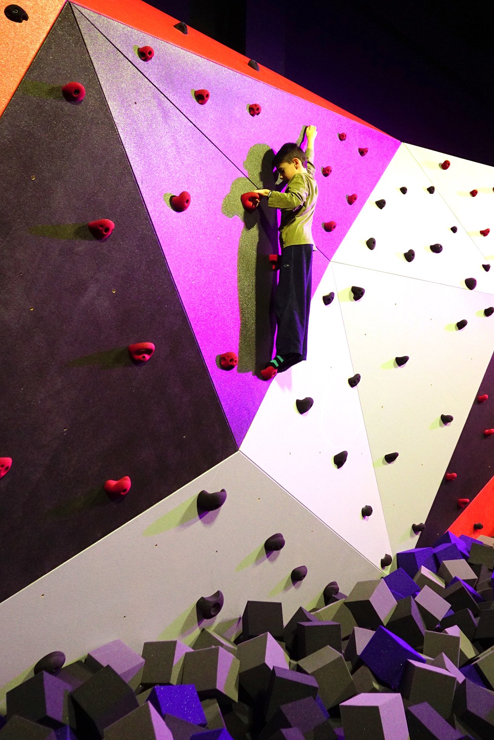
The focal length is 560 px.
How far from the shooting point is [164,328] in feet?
7.43

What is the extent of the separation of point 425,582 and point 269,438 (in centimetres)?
110

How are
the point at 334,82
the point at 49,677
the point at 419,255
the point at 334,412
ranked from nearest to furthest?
the point at 49,677 < the point at 334,412 < the point at 419,255 < the point at 334,82

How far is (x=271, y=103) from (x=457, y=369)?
2.00 metres

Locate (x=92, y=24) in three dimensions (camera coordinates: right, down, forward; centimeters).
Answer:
(-58, -131, 209)

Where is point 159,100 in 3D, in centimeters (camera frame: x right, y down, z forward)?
(-36, -112, 231)

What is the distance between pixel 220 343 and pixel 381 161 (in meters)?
1.76

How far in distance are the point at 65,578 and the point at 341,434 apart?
5.18 feet

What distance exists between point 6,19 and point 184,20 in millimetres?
2130

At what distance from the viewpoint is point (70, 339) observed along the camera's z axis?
6.58ft

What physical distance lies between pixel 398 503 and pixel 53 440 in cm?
211

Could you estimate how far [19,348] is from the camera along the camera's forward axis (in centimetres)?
189

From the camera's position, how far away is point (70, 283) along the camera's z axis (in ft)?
6.60

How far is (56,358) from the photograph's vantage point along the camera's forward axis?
197 cm

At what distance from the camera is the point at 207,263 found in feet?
8.03

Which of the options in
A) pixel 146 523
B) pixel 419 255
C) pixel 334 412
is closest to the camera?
pixel 146 523

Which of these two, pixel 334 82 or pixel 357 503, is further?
pixel 334 82

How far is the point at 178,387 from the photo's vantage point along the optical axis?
2308mm

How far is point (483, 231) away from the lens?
12.7 feet

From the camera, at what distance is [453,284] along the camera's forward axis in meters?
3.68

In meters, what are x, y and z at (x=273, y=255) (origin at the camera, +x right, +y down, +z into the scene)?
(0.13, -0.56, 2.71)

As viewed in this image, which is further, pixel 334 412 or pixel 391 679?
pixel 334 412

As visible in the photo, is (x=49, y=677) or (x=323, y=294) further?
(x=323, y=294)
